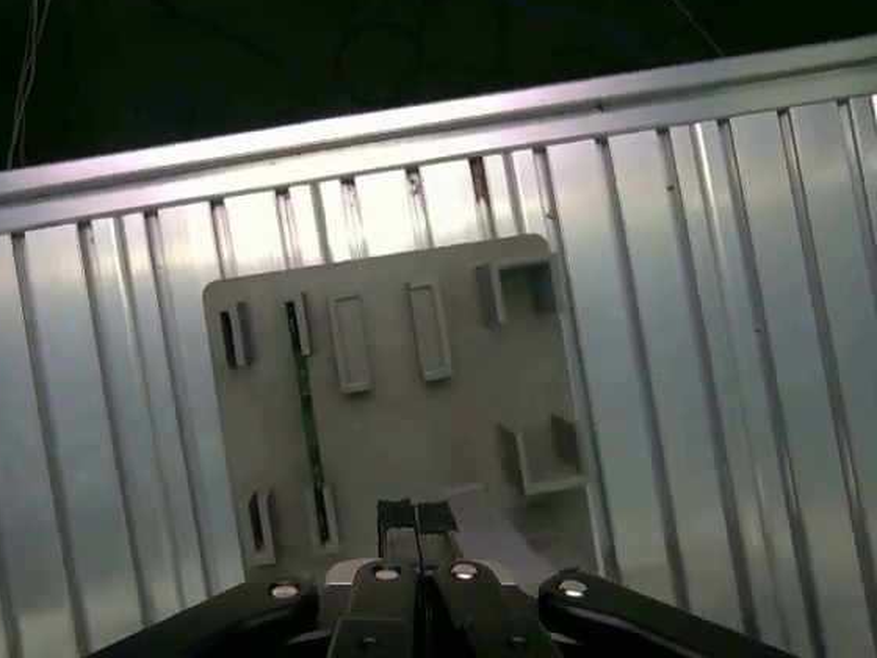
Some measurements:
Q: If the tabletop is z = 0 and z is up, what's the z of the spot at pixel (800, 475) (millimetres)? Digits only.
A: 0
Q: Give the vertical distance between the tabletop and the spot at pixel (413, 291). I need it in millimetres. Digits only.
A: 16
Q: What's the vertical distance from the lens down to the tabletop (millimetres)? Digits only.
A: 374
